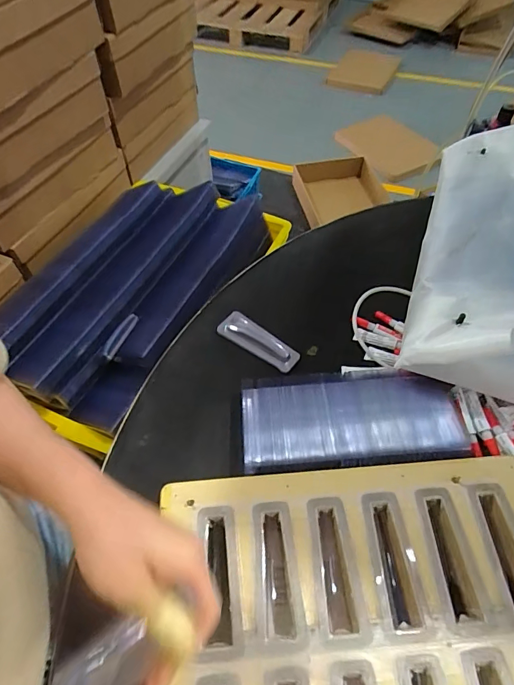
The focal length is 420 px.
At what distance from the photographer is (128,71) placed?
919 mm

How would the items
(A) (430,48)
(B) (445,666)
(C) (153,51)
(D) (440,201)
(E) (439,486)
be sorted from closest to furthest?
1. (B) (445,666)
2. (E) (439,486)
3. (D) (440,201)
4. (C) (153,51)
5. (A) (430,48)

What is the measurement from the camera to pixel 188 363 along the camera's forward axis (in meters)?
0.516

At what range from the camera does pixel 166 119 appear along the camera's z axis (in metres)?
1.048

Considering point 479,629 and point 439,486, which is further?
point 439,486

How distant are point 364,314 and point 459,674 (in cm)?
36.5

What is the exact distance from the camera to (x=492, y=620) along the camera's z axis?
1.078 ft

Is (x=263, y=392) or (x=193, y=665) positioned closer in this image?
(x=193, y=665)

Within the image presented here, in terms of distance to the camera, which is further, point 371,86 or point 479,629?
point 371,86

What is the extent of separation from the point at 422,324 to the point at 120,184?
797mm

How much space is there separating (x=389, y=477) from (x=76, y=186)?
80.0 centimetres

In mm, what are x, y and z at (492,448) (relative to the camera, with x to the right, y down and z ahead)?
(245, 111, 432)

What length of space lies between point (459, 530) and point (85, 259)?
0.679 meters

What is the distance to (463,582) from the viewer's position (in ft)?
1.141

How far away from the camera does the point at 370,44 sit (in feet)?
7.385

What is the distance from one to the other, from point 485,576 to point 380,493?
0.102 meters

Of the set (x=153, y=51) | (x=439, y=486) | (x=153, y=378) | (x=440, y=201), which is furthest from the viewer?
(x=153, y=51)

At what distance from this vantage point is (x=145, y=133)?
105.7cm

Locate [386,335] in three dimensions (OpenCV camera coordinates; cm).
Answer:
(16.3, -0.8, 52.2)

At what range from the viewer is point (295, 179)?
1.935 m

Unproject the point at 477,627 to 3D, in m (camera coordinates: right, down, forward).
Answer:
(0.173, 0.224, 0.327)

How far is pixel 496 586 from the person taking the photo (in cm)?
34.5

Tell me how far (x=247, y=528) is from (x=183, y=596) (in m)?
0.122
